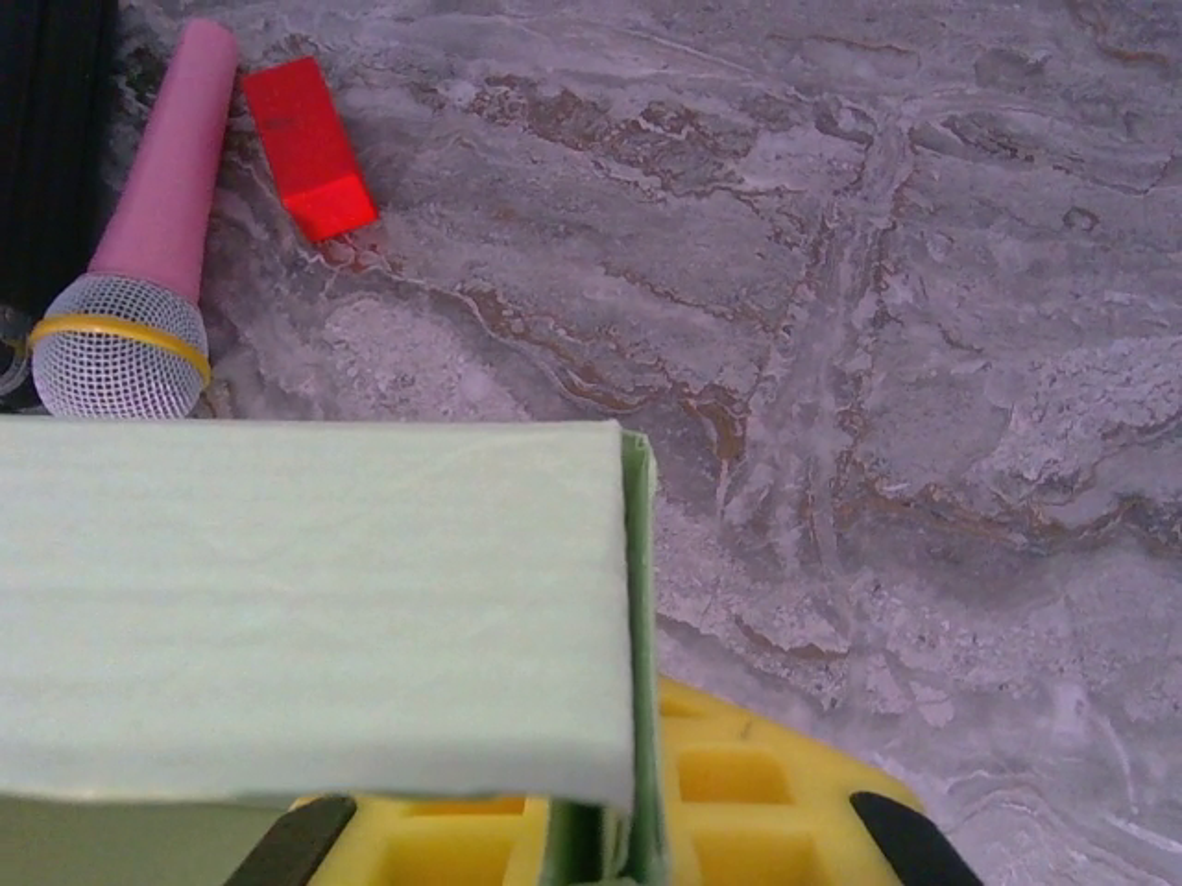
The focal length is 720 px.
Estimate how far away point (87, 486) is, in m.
0.07
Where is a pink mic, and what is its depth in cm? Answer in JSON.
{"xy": [120, 349], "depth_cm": 22.6}
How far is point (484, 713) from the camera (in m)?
0.06
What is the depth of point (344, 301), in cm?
28.2
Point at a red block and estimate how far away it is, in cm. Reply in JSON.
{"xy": [325, 198], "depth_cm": 26.8}
